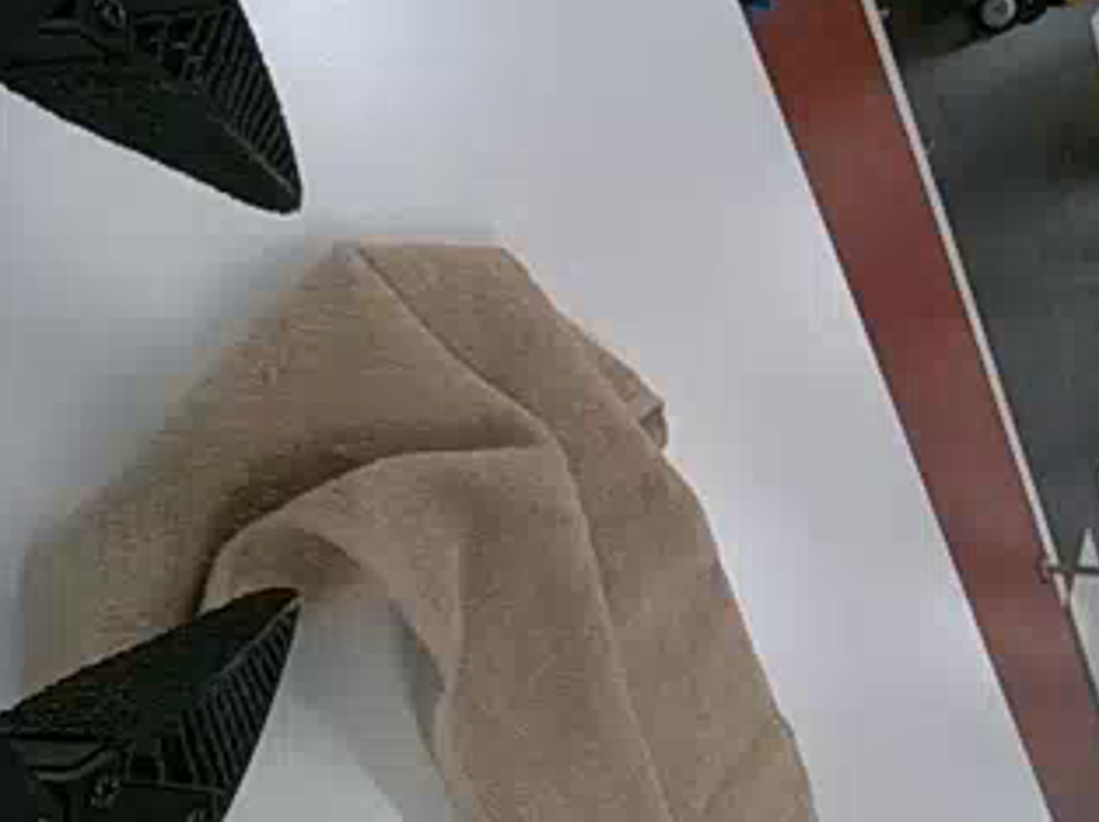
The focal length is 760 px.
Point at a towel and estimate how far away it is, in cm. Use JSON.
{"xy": [404, 452], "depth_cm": 27.8}
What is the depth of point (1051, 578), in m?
3.28
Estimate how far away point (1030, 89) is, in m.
3.98
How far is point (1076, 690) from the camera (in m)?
3.34
